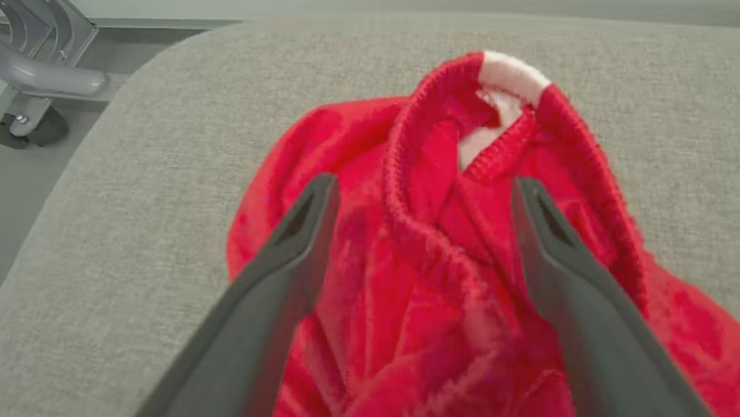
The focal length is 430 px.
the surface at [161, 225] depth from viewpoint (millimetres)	198
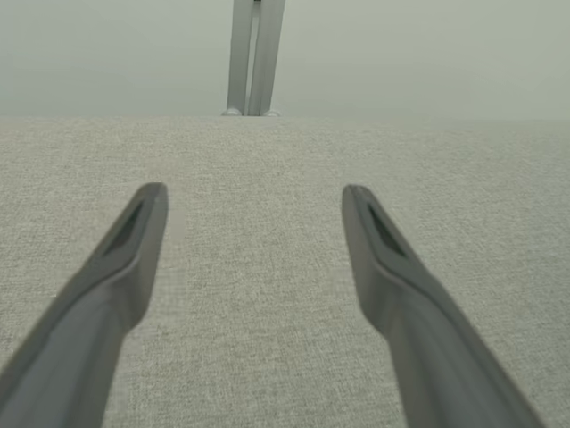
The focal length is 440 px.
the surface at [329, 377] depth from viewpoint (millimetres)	214
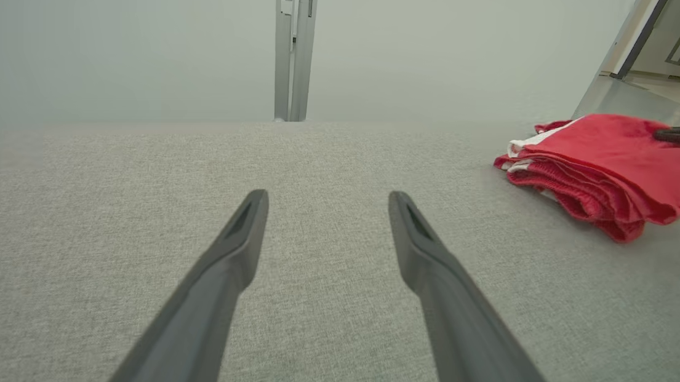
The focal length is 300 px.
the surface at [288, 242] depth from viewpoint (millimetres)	221
